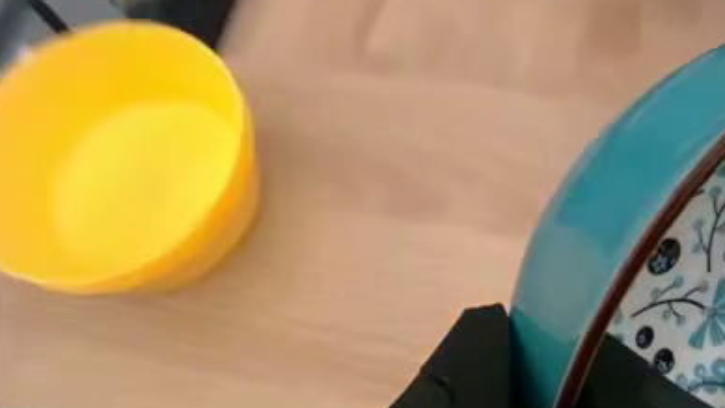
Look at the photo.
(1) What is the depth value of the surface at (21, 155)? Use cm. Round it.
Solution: about 29cm
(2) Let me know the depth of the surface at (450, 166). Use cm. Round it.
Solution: about 30cm
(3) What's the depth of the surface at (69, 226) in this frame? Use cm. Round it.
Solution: about 30cm
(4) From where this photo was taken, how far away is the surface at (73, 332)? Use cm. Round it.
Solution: about 30cm
